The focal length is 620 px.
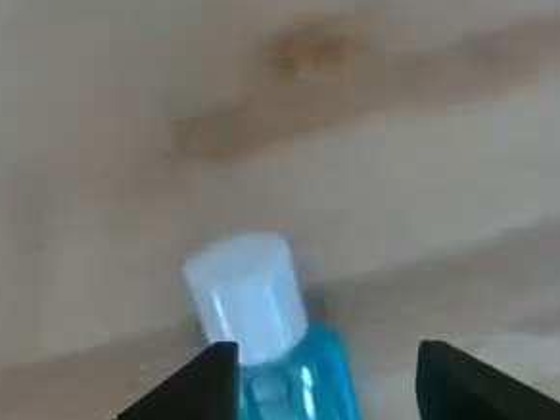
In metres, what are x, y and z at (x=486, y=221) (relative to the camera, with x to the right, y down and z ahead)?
(0.048, 0.003, 0.146)

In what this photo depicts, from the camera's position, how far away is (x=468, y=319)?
0.514 ft

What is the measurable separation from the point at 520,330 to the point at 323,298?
0.053 metres

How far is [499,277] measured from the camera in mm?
152

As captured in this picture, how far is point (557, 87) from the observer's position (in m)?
0.135

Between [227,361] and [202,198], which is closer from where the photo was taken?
[227,361]

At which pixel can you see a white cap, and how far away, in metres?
[252, 300], 0.130 metres

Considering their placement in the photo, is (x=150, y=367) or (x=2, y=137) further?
(x=150, y=367)

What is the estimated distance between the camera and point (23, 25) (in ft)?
0.395

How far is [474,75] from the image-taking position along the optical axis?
5.22 inches

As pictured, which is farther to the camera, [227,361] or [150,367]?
[150,367]

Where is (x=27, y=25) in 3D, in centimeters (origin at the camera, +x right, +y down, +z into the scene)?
(-4.9, -3.5, 12.0)

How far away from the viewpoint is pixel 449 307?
0.155 m

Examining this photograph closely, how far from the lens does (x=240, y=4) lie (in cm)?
12.3

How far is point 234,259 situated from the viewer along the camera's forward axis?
13.5 centimetres

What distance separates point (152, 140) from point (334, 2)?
0.151ft

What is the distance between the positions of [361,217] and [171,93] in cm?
5.0
